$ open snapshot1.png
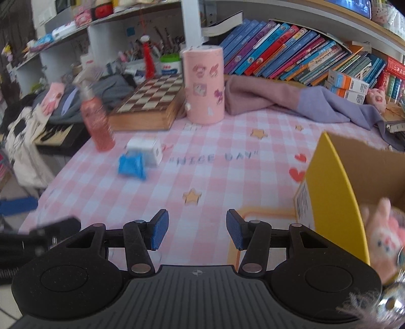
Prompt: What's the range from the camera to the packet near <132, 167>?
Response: Approximately 287 mm.

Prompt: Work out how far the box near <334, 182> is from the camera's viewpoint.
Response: The box near <334, 182> sits about 135 mm away.

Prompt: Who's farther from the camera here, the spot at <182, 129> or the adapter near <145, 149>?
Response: I'd go with the spot at <182, 129>.

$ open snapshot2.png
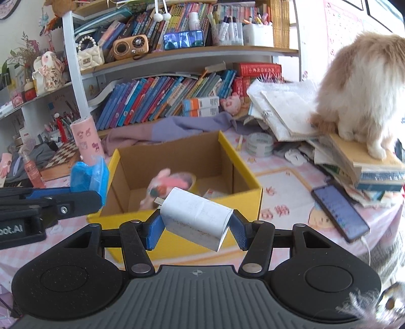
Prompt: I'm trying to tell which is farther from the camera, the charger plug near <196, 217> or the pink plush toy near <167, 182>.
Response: The pink plush toy.

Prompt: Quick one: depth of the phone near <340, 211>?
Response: 297 mm from the camera.

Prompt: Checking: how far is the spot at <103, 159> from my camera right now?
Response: Looks like 145 mm.

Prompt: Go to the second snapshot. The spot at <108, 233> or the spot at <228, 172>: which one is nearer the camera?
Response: Going with the spot at <108, 233>.

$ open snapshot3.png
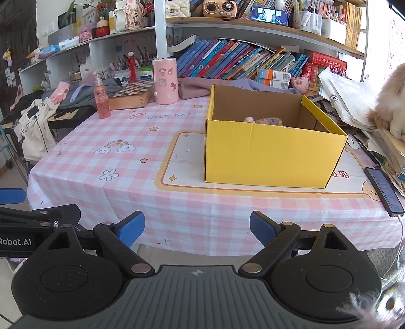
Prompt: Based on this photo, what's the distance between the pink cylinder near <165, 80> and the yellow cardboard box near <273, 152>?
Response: I get 468 mm.

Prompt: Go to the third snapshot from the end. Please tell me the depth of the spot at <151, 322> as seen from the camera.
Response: Approximately 35 mm.

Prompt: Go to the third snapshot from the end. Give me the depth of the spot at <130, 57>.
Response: Around 640 mm.

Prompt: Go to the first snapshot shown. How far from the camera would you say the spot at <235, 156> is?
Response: 319 mm, roughly.

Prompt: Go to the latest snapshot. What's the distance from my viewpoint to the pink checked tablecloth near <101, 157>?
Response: Roughly 390 mm.

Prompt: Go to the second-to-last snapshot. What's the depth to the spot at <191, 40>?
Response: Roughly 585 mm.

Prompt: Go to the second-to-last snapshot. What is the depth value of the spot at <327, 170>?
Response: About 418 mm from the camera.

